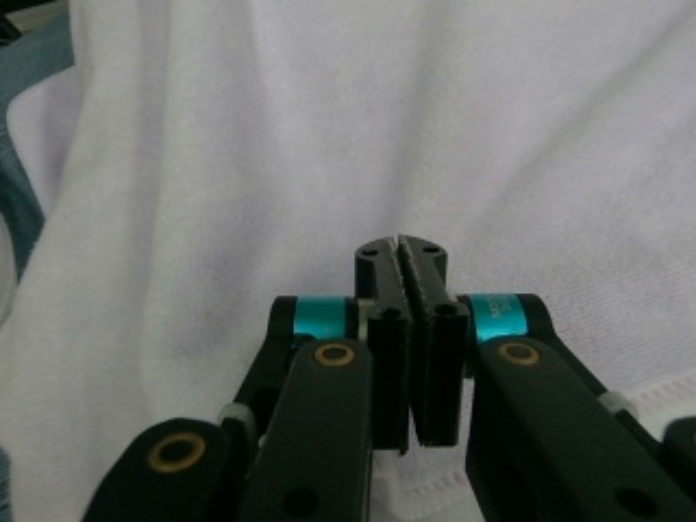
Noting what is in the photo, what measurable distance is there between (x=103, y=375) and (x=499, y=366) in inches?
4.33

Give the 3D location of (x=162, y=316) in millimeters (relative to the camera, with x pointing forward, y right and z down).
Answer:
(135, -53, 16)

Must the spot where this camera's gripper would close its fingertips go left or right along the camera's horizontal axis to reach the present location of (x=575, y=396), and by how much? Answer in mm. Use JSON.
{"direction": "right", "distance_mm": 21}

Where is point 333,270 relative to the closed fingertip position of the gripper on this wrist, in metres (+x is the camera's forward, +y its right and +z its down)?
(0.042, -0.013, -0.003)

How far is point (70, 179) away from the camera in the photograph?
16.0 centimetres

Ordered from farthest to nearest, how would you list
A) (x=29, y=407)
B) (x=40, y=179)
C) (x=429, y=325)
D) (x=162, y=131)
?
(x=40, y=179) > (x=162, y=131) > (x=29, y=407) > (x=429, y=325)

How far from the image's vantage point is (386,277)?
9.5 centimetres

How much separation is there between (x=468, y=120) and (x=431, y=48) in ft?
0.103

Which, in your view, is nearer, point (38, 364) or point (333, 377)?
point (333, 377)

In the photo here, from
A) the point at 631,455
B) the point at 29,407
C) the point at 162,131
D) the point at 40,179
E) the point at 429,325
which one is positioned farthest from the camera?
the point at 40,179

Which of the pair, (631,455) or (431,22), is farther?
(431,22)

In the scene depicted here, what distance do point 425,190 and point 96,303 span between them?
11.2 cm

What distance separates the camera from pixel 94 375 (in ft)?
0.434

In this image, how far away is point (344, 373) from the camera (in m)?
0.067

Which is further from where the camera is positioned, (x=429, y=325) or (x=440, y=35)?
(x=440, y=35)

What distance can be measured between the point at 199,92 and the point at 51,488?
12.9 cm

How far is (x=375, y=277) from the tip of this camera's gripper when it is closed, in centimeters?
1.6

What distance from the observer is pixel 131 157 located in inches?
6.31

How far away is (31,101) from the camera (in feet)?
0.953

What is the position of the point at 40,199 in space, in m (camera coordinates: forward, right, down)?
(0.281, -0.184, -0.037)

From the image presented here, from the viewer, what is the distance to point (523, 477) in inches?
2.40

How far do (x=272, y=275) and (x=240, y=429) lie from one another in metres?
0.087

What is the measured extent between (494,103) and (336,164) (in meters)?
0.060

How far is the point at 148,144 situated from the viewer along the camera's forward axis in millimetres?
162

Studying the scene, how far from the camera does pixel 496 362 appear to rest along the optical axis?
0.226ft

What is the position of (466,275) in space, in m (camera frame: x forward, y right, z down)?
(0.152, 0.038, 0.005)

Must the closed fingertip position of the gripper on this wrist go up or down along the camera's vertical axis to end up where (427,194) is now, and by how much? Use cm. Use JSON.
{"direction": "up", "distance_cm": 2.9}
